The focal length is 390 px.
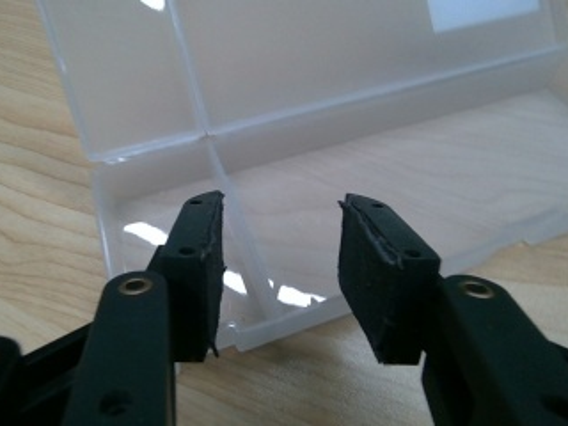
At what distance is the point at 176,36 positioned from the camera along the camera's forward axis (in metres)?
0.150

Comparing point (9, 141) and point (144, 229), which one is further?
point (9, 141)

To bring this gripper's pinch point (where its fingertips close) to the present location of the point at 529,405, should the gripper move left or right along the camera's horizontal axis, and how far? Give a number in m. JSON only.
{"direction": "right", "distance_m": 0.031}

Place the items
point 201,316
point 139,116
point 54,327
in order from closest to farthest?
point 201,316 → point 54,327 → point 139,116

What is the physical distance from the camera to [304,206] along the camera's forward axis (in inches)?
5.77

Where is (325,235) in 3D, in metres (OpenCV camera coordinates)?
(0.015, 0.008, 0.140)

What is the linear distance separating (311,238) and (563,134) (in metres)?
0.126

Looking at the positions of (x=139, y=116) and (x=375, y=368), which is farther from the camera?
(x=139, y=116)

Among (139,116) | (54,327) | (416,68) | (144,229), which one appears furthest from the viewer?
(416,68)

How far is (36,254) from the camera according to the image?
0.128 meters

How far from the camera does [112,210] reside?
0.140m

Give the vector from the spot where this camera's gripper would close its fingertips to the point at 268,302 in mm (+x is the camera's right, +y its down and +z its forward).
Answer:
(-4, 20, 12)

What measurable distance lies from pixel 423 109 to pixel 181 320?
5.91 inches

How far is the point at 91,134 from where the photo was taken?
0.158 m

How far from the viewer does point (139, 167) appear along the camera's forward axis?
15.1 centimetres

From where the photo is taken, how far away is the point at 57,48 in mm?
157

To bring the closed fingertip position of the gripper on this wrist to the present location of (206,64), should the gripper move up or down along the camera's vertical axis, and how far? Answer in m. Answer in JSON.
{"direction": "up", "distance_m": 0.069}

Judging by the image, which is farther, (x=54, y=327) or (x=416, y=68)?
(x=416, y=68)

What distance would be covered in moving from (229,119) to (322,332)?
93mm

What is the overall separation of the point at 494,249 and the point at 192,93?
128mm

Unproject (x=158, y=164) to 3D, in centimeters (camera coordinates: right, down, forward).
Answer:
(-5.1, -2.0, 15.2)

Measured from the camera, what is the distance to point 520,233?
0.146 m

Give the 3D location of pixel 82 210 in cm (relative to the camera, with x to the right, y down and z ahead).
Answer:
(-7.6, -0.1, 13.9)

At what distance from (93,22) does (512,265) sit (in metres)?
0.186

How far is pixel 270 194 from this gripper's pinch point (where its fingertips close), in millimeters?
40

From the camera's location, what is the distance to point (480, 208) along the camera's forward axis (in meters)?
0.152

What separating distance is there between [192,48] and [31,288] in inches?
4.23
